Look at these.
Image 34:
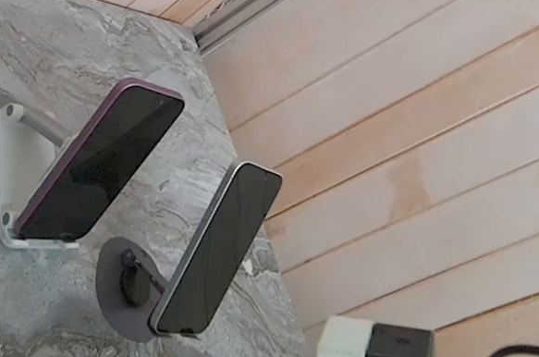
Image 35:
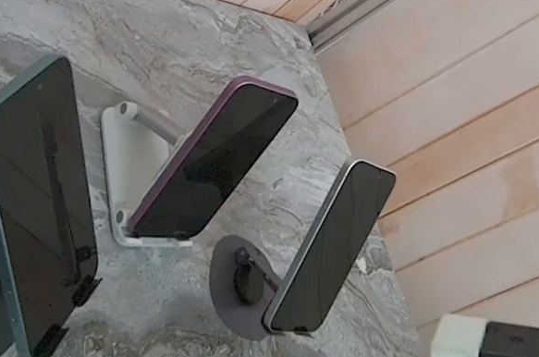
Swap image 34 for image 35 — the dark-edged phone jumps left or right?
right

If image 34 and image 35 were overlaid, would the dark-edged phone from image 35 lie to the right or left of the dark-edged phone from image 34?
right

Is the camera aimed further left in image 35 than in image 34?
yes

